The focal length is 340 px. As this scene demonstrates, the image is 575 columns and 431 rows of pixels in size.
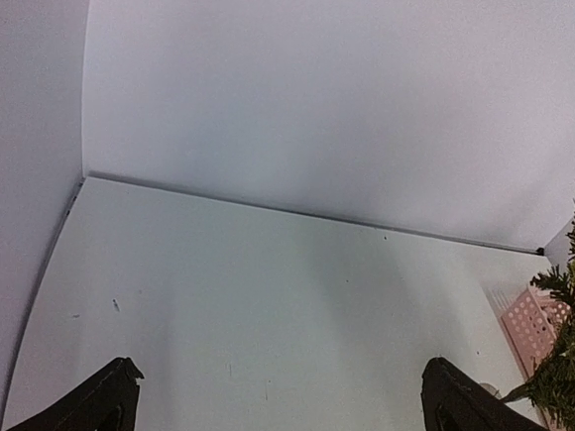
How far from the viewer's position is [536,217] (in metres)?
0.689

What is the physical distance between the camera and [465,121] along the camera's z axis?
46.9 centimetres

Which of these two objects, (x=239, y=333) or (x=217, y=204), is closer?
(x=239, y=333)

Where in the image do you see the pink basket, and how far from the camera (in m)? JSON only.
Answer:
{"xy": [529, 323], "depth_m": 0.449}

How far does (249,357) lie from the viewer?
0.333 m

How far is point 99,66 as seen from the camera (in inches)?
13.26

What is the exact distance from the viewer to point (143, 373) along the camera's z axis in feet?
0.916

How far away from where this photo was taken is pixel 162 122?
0.408m

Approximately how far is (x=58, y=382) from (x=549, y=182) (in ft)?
2.998

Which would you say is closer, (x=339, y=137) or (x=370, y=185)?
(x=339, y=137)

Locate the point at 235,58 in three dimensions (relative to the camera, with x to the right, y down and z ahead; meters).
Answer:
(-0.061, -0.184, 0.365)

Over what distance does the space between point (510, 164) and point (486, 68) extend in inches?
9.03

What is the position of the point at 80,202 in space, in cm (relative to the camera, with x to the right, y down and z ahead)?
(-27.5, -1.6, 39.2)

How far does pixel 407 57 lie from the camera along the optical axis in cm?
38.9

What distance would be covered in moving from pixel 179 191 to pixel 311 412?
13.99 inches

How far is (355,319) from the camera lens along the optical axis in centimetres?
41.7

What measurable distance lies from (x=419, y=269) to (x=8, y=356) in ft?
1.887

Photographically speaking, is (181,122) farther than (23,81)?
Yes
